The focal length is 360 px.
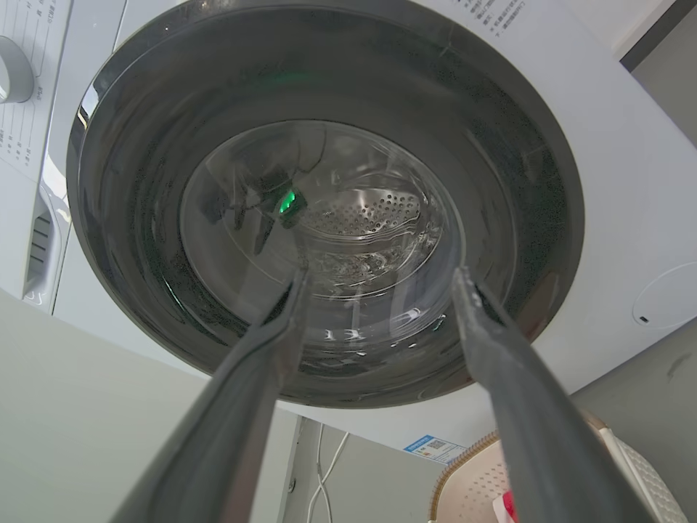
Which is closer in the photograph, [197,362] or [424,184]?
[424,184]

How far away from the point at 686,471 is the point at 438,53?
544 millimetres

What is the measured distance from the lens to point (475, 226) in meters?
0.33

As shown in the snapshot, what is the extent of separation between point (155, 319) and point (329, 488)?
2.938 feet

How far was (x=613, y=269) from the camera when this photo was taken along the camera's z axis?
392 mm

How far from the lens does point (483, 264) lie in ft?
1.17

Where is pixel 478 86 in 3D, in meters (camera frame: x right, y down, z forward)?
(0.092, -0.124, 0.245)

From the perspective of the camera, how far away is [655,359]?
472 mm

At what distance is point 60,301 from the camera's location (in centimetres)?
47.6

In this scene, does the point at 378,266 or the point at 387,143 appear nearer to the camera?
the point at 387,143

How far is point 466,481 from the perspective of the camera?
0.53 m

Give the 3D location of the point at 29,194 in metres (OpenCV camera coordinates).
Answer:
(-0.358, -0.076, 0.417)

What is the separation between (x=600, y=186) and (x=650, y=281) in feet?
0.56

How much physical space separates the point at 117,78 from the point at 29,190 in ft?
0.74

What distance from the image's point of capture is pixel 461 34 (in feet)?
0.78

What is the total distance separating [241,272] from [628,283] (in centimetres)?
47.5

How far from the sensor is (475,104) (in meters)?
0.25

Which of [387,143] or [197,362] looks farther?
[197,362]

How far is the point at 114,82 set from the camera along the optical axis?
11.44 inches

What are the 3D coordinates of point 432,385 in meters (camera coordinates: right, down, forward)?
(0.109, 0.161, 0.457)

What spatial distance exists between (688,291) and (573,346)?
15.4 centimetres
